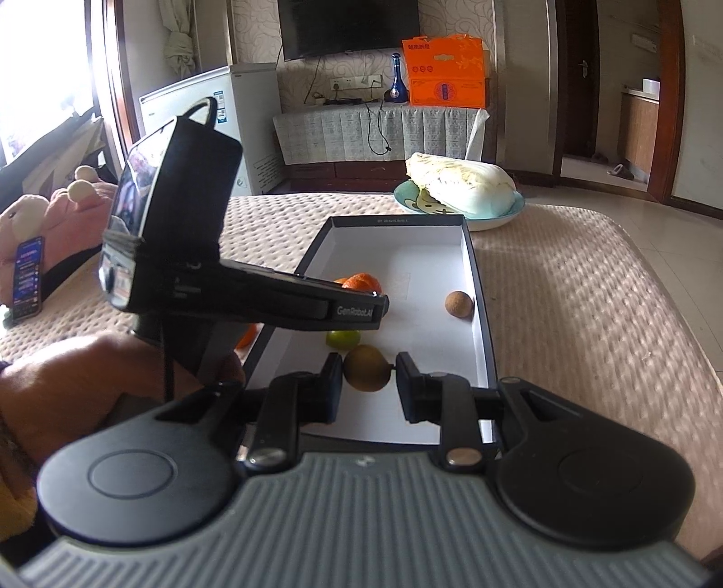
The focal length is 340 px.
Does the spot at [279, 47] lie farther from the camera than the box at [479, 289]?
yes
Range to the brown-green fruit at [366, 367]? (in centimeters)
~12.8 centimeters
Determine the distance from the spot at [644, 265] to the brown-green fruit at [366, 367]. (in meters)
~0.439 meters
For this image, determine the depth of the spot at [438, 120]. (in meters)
~1.533 meters
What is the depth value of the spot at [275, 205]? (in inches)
~23.1 inches
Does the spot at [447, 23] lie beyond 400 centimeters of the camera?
no
